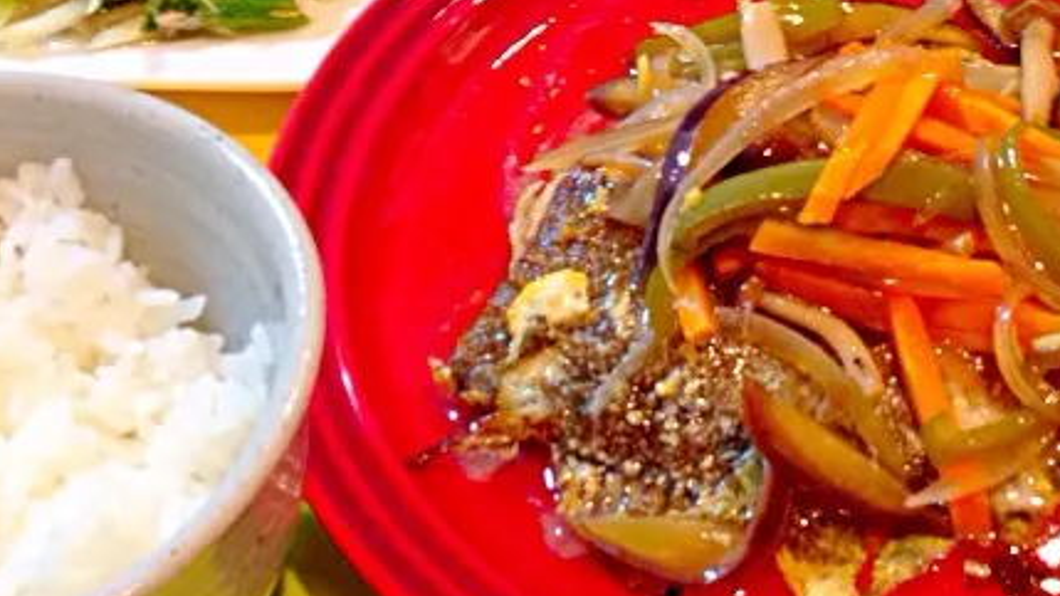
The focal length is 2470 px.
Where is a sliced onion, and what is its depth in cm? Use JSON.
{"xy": [762, 117], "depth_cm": 45.0}
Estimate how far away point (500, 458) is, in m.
0.42
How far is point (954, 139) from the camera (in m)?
0.45
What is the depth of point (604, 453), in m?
0.42
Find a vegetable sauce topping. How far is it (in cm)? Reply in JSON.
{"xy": [888, 298], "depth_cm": 44.0}
